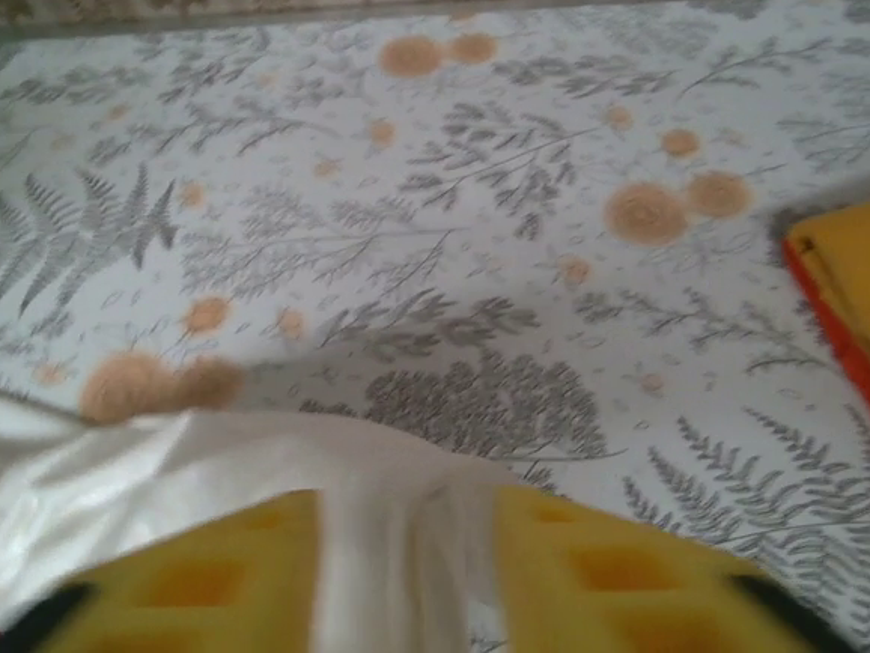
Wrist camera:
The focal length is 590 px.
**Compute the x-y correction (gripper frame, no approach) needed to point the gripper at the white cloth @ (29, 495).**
left 146 millimetres, down 97 millimetres

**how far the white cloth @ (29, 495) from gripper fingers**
roughly 204 millimetres

